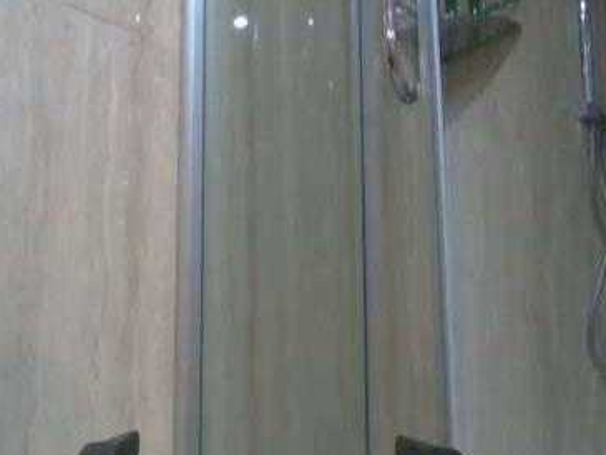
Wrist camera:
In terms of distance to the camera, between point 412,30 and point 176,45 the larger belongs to point 176,45.
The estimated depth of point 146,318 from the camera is 87.9 centimetres.
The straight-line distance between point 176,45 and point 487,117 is 87.6 centimetres.
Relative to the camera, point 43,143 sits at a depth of 79.5 centimetres.
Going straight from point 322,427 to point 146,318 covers 34.9 centimetres.
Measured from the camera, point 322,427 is 69.6 centimetres away.
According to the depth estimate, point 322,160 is 75.2 centimetres from the camera.
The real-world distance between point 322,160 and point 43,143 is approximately 42.4 centimetres.
